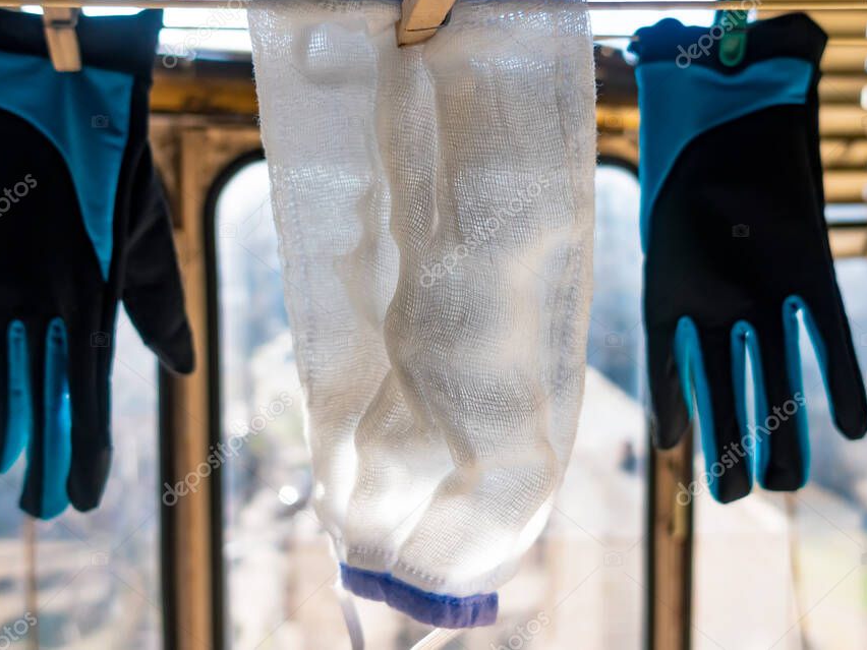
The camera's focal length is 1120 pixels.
Depth estimate for the white gauze mask @ <431, 273>, please. In millimetres, please.
=> 438 millimeters
camera to the black and blue glove @ <47, 245> distance pls
In millimetres, please.
=> 544 millimeters
